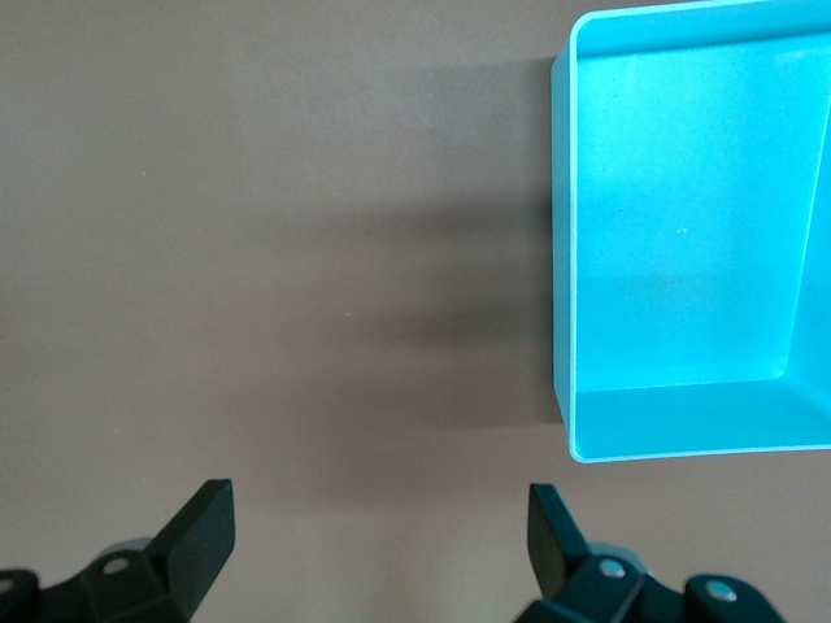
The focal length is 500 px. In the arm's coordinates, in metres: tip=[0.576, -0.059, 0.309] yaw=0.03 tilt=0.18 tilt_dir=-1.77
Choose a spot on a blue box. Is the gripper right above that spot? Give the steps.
Blue box: pixel (691, 109)
Spot straight below the gripper: (416, 282)
Offset right in the picture: about 0.226 m
Offset up in the picture: about 0.143 m
Picture right, in the arm's axes = (cos(yaw), sin(yaw)) = (cos(0.03), sin(0.03)) = (1.000, 0.030)
Picture up, in the arm's axes = (-sin(yaw), cos(yaw)) = (-0.030, 1.000)
Move = offset right * picture right + offset up * picture up = 0.226 * (1.000, 0.030) + 0.143 * (-0.030, 1.000) = (0.222, 0.150) m
Target = tip + move = (0.576, -0.059) + (0.222, 0.150) = (0.798, 0.091) m
Distance to move = sqrt(0.222^2 + 0.150^2) = 0.268 m
Lined up (within 0.02 m)? 0.268 >= 0.02, so no
